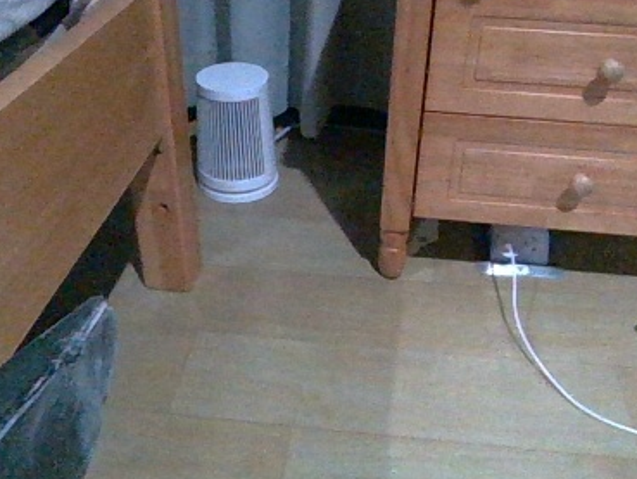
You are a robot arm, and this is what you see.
the point at (x=135, y=51) further from lens than the point at (x=258, y=12)
Format: JSON Answer: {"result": false}
Distance of the point at (x=92, y=127) from the lens? [cm] A rough figure will do. Format: JSON Answer: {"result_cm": 55}
Which is farther away in this picture, the point at (x=416, y=159) or the point at (x=19, y=441)? Format: JSON Answer: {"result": "point at (x=416, y=159)"}
How much distance separates the camera from the point at (x=316, y=25)? [cm] A rough figure will do. Format: JSON Answer: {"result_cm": 107}
the depth at the point at (x=56, y=355)? [cm] A rough figure will do. Format: JSON Answer: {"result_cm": 9}
